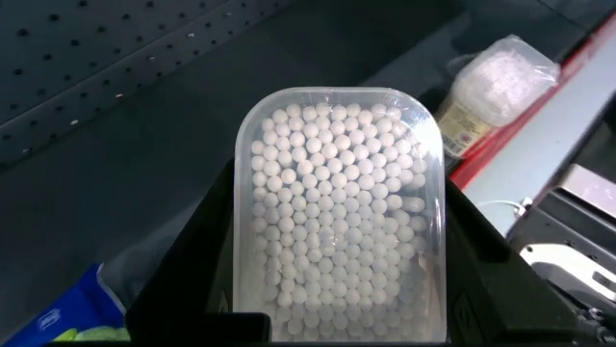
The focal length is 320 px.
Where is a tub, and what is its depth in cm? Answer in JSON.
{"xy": [496, 82], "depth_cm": 25.4}
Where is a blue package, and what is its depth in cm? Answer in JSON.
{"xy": [67, 318], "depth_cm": 21.7}
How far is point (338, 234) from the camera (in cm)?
10.1
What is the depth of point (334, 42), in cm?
39.5
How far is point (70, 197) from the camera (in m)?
0.292
